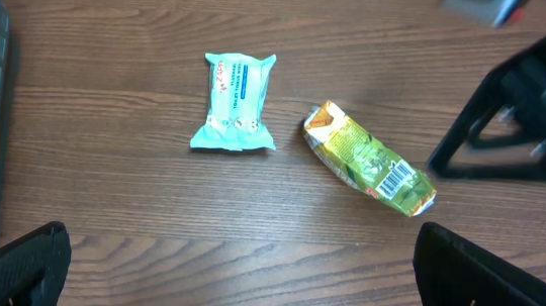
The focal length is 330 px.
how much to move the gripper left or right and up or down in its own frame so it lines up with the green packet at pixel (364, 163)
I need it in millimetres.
Go 121 millimetres right and 96 millimetres down.

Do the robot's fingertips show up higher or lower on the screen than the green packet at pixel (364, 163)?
In the image, the robot's fingertips appear lower than the green packet at pixel (364, 163).

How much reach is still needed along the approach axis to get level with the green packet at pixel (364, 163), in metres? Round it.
Approximately 0.19 metres.

